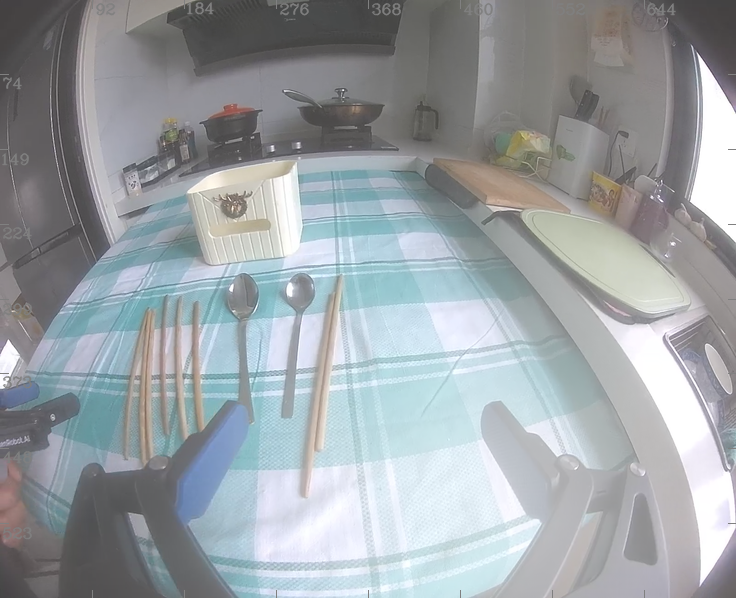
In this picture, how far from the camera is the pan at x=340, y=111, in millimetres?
Around 762 mm

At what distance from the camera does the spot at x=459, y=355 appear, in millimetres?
Around 275 mm

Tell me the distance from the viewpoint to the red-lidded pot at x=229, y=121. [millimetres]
Around 752 mm

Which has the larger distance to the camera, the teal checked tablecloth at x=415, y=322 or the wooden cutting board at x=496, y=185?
The wooden cutting board

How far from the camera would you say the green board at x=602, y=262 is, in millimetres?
Around 292 mm

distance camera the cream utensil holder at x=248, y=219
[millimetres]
Around 359 mm

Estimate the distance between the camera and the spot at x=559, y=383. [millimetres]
Around 240 mm

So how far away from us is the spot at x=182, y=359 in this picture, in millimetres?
Around 263 mm

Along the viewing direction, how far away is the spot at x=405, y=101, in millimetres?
Around 1044 mm

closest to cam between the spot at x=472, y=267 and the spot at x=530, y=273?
The spot at x=530, y=273

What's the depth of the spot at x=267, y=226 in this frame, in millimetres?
Around 373 mm

